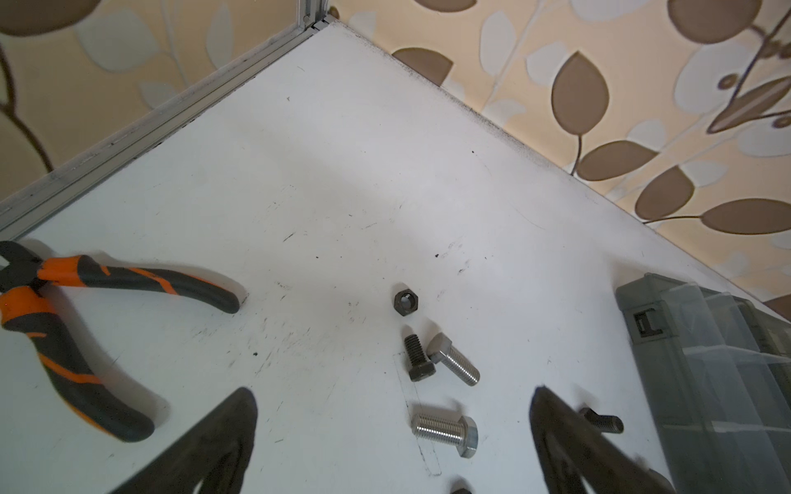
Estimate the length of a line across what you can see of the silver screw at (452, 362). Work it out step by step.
Real span ~ 5.4 cm
Opposite edges: (431, 340), (474, 384)
Apparent span = sqrt((474 - 431)**2 + (384 - 340)**2) = 62 px
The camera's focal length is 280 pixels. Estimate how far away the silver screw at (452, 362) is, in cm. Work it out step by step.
Depth = focal length * real span / apparent span = 280 * 5.4 / 62 = 24.4 cm
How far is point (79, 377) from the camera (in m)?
0.162
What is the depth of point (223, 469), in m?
0.080
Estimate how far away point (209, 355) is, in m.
0.202
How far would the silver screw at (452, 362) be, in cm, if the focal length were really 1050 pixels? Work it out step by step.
Depth = focal length * real span / apparent span = 1050 * 5.4 / 62 = 91.5 cm
